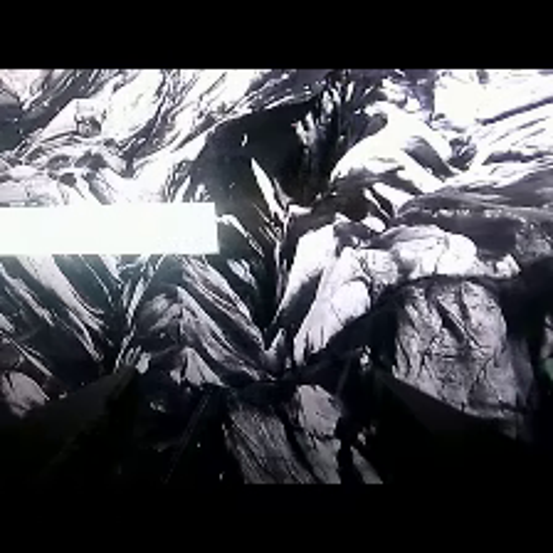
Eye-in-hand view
> What's the 3D distance point (208, 287) to point (413, 139)?
[A] 0.26 m
[B] 0.03 m
[C] 0.13 m
[D] 0.06 m
C
> Distance of point (208, 287) from the lens?
[A] 0.31 m
[B] 0.44 m
A
> Which is closer: point (299, 144), point (223, 356)?
[A] point (299, 144)
[B] point (223, 356)
A
> Quick one: depth of point (504, 393)?
[A] 0.16 m
[B] 0.30 m
[C] 1.06 m
[D] 0.56 m
B
